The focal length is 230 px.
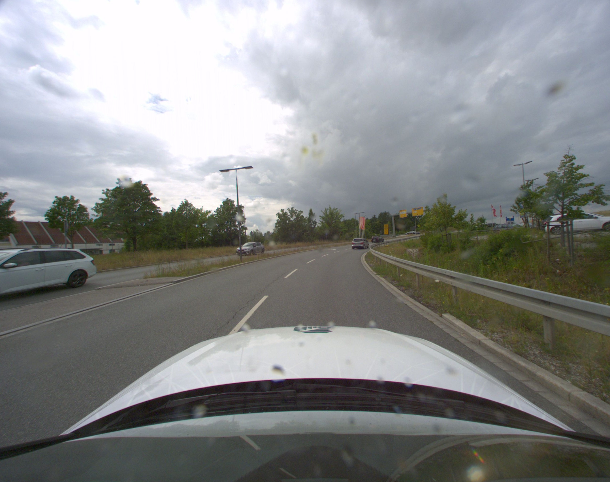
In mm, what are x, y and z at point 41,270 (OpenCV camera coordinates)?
(-8688, 980, 7397)

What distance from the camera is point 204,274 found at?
10.2m

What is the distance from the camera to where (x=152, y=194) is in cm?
3513

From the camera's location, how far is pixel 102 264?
31.1 feet

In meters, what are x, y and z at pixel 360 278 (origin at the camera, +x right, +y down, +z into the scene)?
(2.02, 1.52, 8.99)

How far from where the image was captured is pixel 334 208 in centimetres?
6628

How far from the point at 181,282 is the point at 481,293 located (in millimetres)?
8995

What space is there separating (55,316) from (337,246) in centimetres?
3576

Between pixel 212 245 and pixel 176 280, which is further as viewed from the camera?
pixel 212 245

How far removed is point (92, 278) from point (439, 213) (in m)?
24.4

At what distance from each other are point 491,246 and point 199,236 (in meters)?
41.4

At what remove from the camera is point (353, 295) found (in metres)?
6.41

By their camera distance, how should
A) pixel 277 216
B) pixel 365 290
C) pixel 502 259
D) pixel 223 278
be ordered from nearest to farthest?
pixel 365 290, pixel 223 278, pixel 502 259, pixel 277 216

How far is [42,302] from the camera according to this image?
20.5 ft

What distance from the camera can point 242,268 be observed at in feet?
40.6

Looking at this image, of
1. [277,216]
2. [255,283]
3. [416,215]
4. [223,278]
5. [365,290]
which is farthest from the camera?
[416,215]

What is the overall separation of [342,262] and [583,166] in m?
11.7

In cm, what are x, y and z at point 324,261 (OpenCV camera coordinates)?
(110, 155, 1615)

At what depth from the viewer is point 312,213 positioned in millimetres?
49448

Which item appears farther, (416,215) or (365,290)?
(416,215)

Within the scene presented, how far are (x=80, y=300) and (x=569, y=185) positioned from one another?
1703cm

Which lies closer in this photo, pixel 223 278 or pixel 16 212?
pixel 223 278

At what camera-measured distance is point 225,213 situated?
44.4 metres
